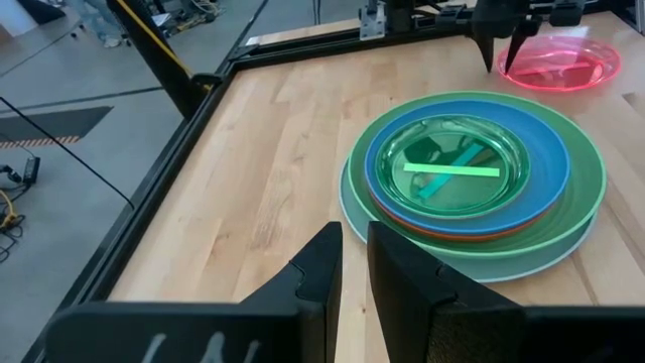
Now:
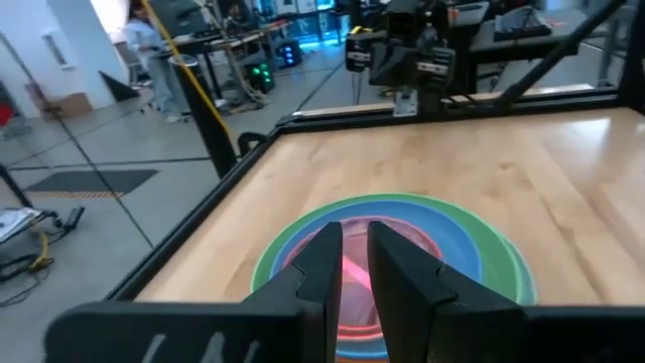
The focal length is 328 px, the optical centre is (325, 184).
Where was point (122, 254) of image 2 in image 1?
[95, 202]
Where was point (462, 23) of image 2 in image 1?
out of view
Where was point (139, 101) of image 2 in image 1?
[67, 22]
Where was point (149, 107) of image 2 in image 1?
[81, 29]
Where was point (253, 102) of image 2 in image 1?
[202, 13]
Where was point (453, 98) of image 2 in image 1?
[423, 11]
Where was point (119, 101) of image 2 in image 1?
[42, 24]
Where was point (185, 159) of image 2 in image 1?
[139, 91]
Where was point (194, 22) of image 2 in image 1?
out of view
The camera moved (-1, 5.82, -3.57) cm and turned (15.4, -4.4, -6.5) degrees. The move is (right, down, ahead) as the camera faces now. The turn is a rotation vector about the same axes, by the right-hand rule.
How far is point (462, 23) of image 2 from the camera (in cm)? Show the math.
Match in image 1: out of view, so can't triangulate
Depth ≈ 101.4 cm
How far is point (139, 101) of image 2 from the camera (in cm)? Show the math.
Match in image 1: (67, 22)
Lens distortion: small
Without the rotation = (67, 22) rotated by (-15.4, 4.4, 6.5) degrees = (139, 104)
Disparity in y = 104 - 101 = 3 px, too small to triangulate
Depth ≈ 610.7 cm
